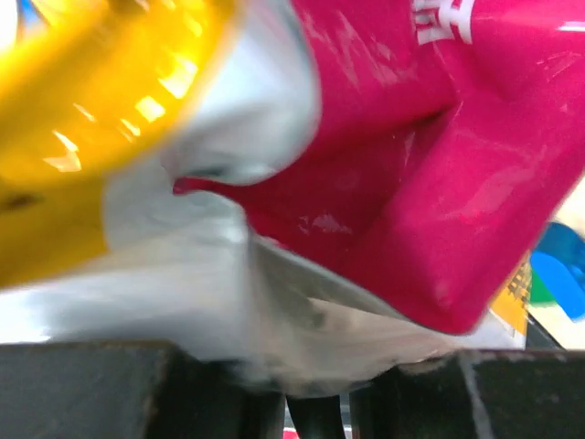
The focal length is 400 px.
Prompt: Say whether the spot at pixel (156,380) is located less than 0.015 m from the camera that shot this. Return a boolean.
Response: false

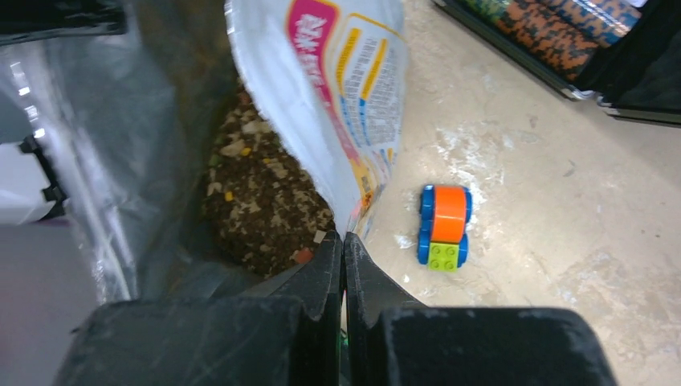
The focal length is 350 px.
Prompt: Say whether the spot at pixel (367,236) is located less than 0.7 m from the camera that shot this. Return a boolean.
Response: true

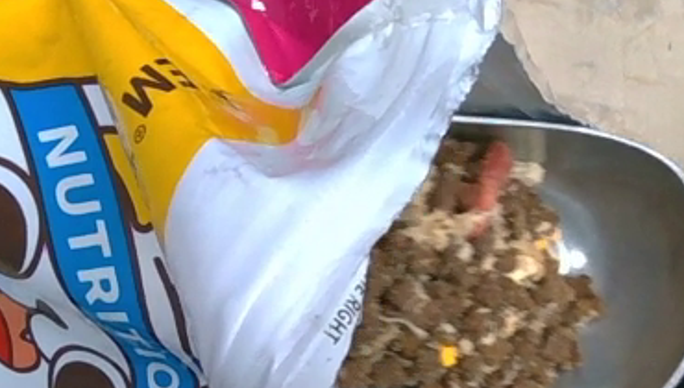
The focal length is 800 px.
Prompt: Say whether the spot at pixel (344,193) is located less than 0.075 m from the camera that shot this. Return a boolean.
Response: false

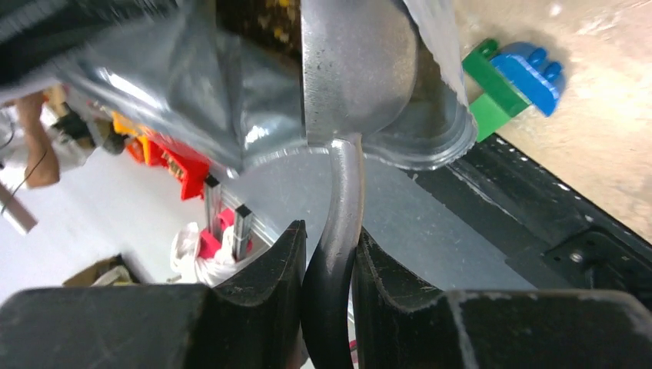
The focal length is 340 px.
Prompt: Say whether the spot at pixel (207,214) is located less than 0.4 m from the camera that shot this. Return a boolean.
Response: false

